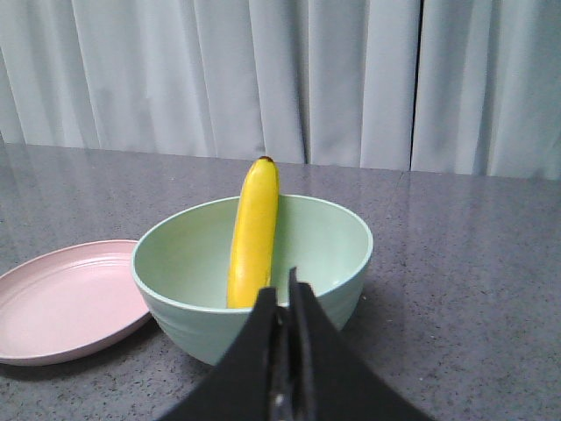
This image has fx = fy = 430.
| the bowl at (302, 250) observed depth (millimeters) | 449 |
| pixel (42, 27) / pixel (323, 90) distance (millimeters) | 666 |
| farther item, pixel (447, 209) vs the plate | pixel (447, 209) |
